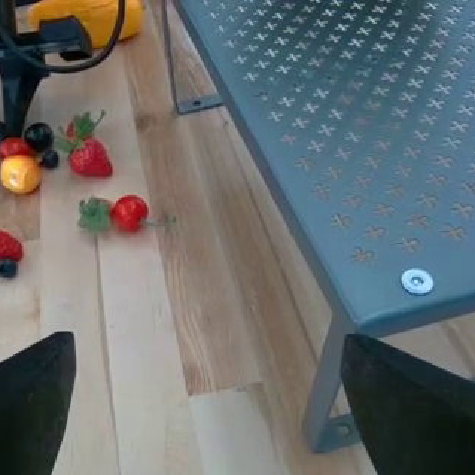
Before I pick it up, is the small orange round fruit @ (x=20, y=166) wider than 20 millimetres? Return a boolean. True
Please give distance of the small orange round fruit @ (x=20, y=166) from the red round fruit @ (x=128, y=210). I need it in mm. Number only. 103
